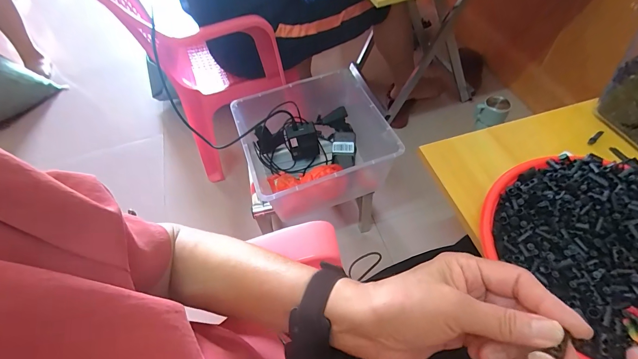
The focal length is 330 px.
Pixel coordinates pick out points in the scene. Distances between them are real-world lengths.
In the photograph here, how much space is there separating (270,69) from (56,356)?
0.736 metres

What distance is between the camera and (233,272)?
0.279 metres

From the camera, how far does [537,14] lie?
103.3 cm

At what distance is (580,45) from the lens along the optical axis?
1005 millimetres

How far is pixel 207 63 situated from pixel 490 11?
3.191ft

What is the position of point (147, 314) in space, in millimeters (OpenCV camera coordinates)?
(-108, 85, 205)

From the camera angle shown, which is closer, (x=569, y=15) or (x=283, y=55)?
(x=283, y=55)

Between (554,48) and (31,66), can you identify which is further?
(31,66)

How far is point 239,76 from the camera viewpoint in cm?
84.9

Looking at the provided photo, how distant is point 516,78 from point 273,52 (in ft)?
3.352

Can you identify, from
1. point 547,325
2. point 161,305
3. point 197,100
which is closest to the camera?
point 547,325

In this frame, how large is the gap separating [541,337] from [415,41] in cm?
129.7

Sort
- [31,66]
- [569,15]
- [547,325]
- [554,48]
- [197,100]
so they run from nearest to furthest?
[547,325] < [197,100] < [569,15] < [554,48] < [31,66]

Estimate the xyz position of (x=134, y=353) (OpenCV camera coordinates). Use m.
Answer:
(-0.110, 0.104, 0.195)

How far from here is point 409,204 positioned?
0.997 m

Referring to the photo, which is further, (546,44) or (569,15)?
(546,44)

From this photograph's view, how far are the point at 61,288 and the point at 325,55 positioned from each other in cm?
137.2

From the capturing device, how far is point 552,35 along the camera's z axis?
3.436ft

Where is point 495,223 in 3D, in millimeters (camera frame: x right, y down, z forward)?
(187, 47, 345)

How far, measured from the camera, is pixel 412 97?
1231mm

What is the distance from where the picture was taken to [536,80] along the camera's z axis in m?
1.206

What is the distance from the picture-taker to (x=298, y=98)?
0.835 metres

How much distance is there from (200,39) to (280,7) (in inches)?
10.17
